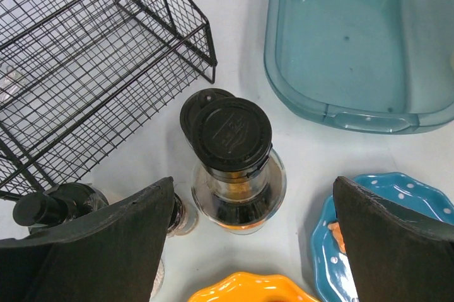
<question>If you read the image row by row starting at the top edge, which of the jar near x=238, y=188 or the black cap near x=232, y=132 comes up first?</question>
<answer>the black cap</answer>
<question>In a NumPy image array indexed as img[row, col] with row 0 at the top, is the row index of the jar larger than that of the black cap near x=232, y=132?</question>
<answer>yes</answer>
